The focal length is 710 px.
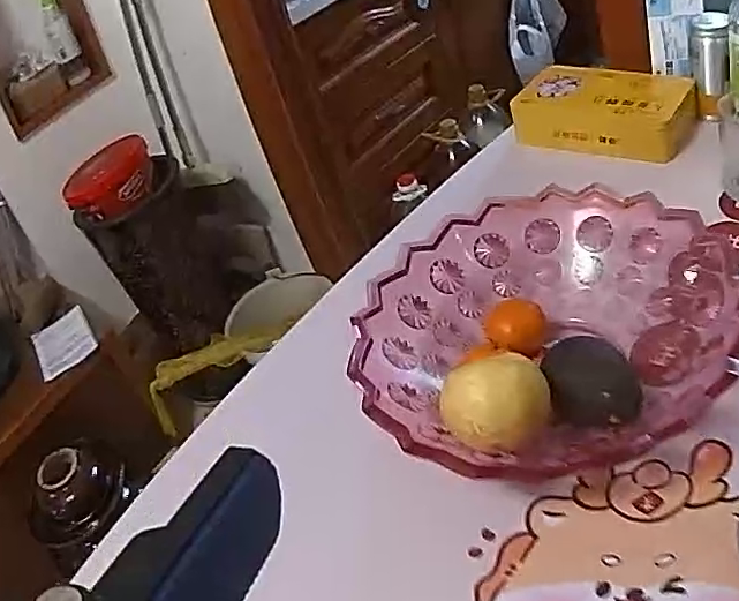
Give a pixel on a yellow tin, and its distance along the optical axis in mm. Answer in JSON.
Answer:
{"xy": [604, 113], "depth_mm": 666}

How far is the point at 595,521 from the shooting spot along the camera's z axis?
40.7cm

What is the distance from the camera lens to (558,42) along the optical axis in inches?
77.90

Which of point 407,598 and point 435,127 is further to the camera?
point 435,127

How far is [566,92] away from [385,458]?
0.446 metres

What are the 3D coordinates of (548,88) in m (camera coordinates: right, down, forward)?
(0.189, -0.231, 0.731)

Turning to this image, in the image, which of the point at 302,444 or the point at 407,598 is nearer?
the point at 407,598

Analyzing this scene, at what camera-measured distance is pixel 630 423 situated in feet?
1.342

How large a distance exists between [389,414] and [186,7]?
1.163 metres

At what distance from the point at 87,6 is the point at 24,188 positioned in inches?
16.73

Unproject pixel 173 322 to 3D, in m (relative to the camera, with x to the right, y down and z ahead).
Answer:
(-0.442, 0.051, 1.550)

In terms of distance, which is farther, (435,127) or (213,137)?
(435,127)

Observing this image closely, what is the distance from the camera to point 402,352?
20.03 inches

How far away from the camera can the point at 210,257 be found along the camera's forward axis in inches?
62.92

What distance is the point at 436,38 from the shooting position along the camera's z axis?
1.723m

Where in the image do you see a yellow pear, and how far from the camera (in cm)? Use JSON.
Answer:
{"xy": [495, 400], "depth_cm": 40.4}

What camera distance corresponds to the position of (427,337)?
1.730ft

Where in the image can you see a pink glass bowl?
(679, 338)

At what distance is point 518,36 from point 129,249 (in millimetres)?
1169

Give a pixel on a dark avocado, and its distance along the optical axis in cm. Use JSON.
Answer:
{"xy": [592, 378], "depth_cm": 42.2}

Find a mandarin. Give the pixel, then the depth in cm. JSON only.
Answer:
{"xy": [514, 325], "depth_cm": 50.3}

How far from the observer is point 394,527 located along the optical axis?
1.485 ft
